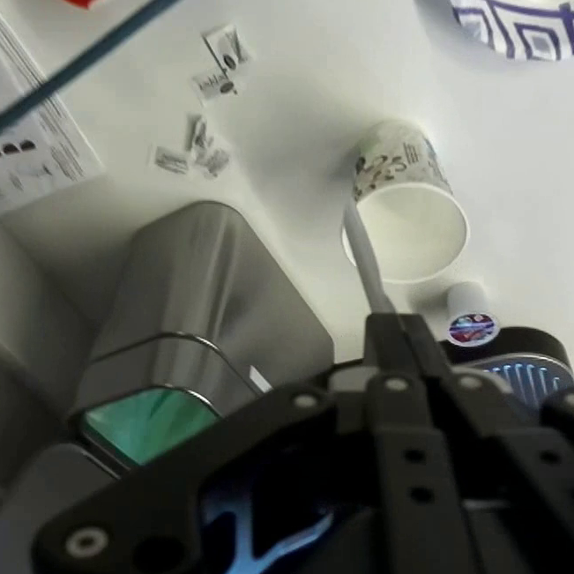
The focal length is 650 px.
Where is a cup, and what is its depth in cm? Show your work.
Position in the image: (413, 218)
Endpoints: (379, 124), (434, 276)
Apparent size = sqrt((434 - 379)^2 + (276 - 124)^2) = 162 px
Physical size: about 12.7 cm
Depth = focal length * physical size / apparent size = 650 * 12.7 / 162 = 51.0 cm
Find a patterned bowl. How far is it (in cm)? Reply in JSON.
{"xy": [542, 15], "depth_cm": 44.4}
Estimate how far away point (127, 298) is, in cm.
52.5
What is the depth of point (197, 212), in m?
0.574
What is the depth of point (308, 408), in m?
0.117
